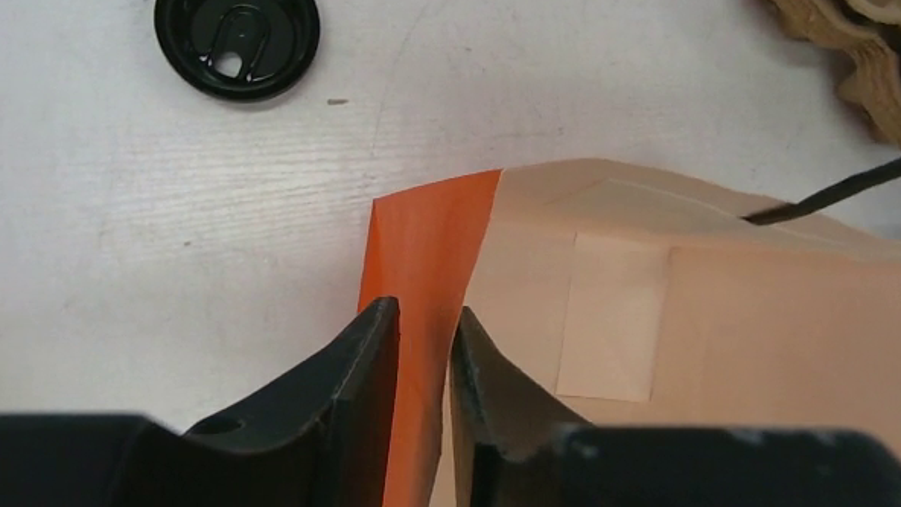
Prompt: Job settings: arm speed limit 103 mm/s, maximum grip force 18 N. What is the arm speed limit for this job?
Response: 103 mm/s

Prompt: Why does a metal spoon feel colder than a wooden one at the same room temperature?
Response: Metal conducts heat away from your hand faster than wood does.

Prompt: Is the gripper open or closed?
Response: Nearly closed, around the container's edge

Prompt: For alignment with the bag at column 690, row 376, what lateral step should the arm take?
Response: Right 0.164 m.

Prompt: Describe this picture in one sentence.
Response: A dark two-fingered gripper is at the edge of an open orange and tan paper container on a pale tabletop, with a round black lid nearby.

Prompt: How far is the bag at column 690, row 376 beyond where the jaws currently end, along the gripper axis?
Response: Around 0.100 m.

